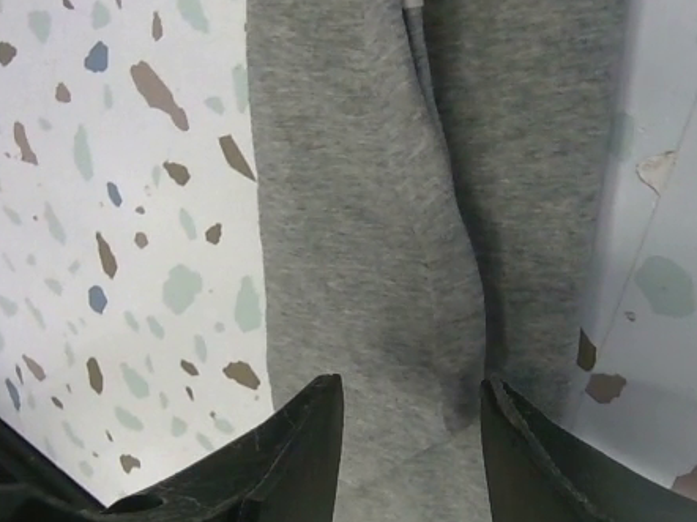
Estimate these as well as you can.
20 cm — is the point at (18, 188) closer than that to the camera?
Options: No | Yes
No

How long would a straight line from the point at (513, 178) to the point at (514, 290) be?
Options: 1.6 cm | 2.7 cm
2.7 cm

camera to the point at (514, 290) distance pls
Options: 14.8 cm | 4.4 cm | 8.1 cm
14.8 cm

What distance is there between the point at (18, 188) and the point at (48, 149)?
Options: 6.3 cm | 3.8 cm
3.8 cm

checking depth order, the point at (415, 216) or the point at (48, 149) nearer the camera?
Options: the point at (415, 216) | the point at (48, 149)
the point at (415, 216)

